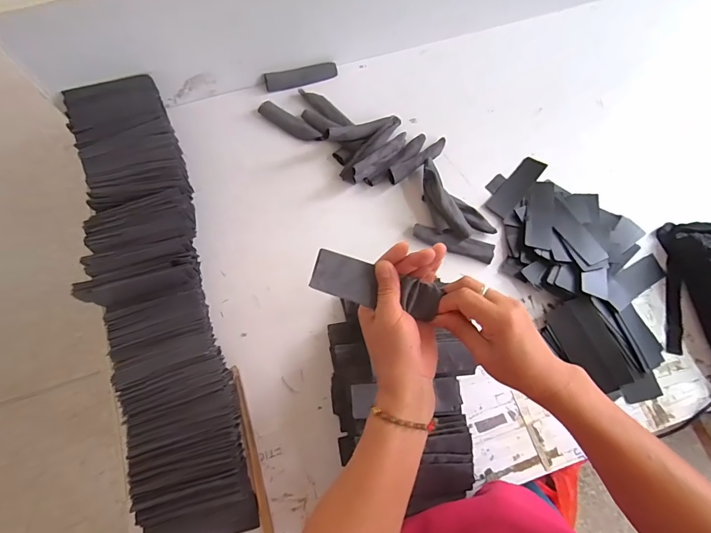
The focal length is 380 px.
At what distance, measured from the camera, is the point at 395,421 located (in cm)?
34.5

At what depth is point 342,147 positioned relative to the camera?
77.1cm

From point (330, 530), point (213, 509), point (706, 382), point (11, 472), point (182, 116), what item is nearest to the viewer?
point (330, 530)

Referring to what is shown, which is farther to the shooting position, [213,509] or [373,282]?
[213,509]

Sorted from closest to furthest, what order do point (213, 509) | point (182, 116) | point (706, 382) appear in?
point (213, 509) < point (706, 382) < point (182, 116)

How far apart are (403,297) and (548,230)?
17.84 inches

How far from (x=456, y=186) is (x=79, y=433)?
59.29 inches

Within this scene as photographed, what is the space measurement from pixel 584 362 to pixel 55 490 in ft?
5.440

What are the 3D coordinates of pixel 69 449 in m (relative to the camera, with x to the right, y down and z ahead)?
(-0.992, 0.635, 1.328)

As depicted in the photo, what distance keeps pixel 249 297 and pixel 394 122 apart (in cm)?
44.1

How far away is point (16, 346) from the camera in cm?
143.7

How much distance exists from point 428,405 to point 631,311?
0.529 meters

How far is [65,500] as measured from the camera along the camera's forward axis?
1300 millimetres

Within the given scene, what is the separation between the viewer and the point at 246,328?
665 millimetres

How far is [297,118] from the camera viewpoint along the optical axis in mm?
786

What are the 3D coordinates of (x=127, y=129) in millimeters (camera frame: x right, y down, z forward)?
(-398, -239, 669)

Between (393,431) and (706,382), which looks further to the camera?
(706,382)

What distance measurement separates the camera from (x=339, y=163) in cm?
76.1

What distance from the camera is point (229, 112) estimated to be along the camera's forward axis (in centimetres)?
80.9

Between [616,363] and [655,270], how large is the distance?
212mm

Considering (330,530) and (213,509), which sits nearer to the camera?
(330,530)

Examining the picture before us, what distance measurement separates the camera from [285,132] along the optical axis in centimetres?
77.5

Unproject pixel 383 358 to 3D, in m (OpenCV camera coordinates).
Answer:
(0.027, 0.087, 0.363)
